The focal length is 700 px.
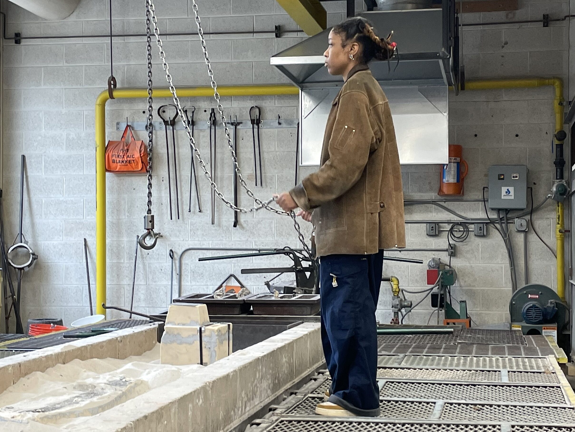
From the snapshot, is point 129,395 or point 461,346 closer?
point 129,395

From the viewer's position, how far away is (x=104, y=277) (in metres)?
6.65

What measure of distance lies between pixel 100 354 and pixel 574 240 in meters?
3.70

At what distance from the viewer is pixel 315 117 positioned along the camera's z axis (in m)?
6.19

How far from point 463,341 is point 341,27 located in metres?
2.44

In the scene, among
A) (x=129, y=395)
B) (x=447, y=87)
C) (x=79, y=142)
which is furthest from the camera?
(x=79, y=142)

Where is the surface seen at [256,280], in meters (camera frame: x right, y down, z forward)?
(-0.30, 0.61, 6.64)

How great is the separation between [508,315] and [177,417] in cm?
485

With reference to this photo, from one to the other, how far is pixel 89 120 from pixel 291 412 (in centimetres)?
512

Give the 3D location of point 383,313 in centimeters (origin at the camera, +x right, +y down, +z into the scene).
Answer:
(89, 90, 643)

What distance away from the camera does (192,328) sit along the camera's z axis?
3.17 metres

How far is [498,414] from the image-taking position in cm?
239

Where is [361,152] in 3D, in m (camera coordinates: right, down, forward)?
(0.24, -0.21, 2.31)

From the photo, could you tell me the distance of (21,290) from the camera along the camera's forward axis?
6.89m

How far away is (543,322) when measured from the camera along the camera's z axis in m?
5.35

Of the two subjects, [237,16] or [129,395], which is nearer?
[129,395]

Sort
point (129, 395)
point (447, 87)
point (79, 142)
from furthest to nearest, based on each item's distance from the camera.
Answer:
point (79, 142) → point (447, 87) → point (129, 395)

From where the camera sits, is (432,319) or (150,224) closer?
(150,224)

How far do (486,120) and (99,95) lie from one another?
3.69m

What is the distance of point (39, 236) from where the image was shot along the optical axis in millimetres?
6906

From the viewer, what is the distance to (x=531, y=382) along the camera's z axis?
2.91m

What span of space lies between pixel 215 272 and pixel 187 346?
349 cm

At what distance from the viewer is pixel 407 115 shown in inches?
233
